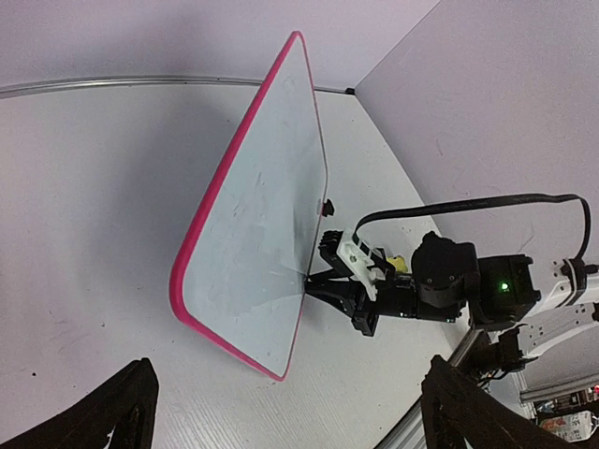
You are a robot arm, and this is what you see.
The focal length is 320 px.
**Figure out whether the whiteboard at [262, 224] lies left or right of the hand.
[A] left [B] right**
[A] left

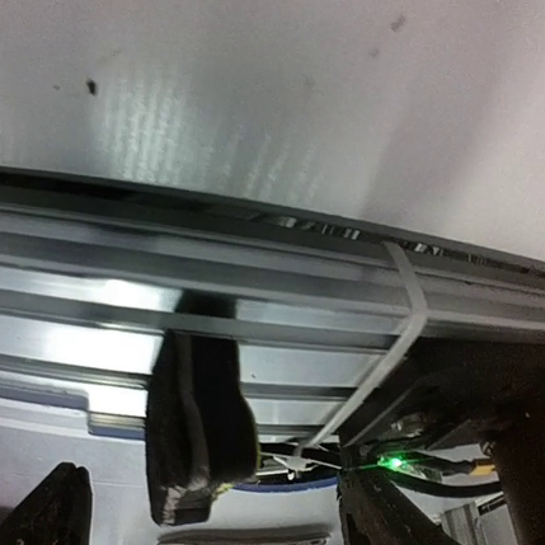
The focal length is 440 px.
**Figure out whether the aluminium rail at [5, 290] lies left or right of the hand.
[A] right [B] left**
[B] left

